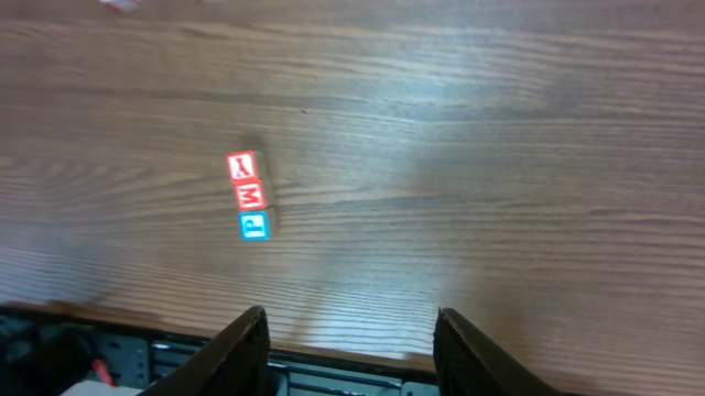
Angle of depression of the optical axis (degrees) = 77
